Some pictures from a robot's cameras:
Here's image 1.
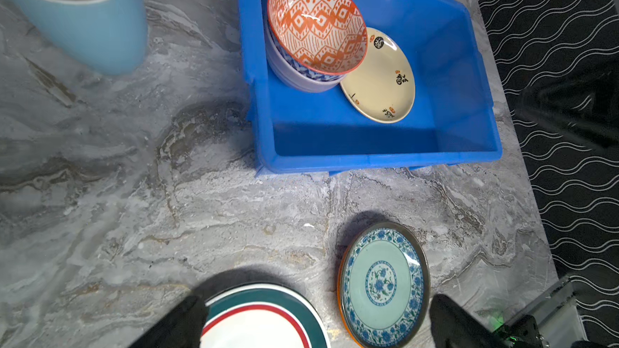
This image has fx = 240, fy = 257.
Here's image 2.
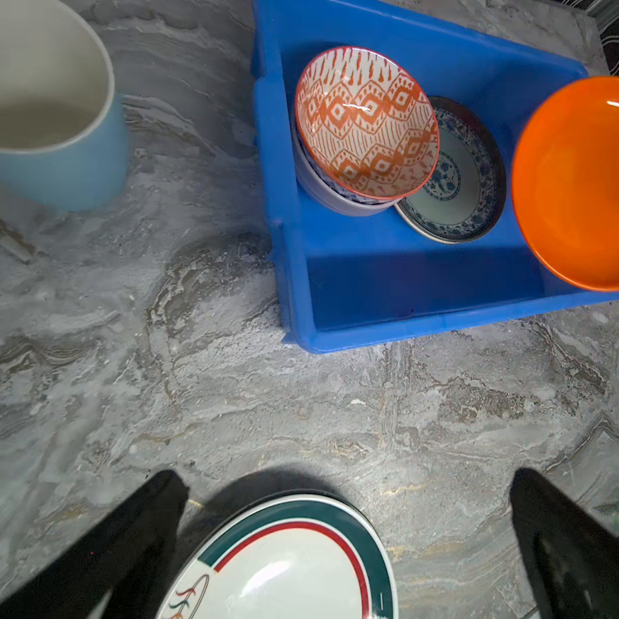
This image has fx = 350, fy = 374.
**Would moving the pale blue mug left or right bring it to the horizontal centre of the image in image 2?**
right

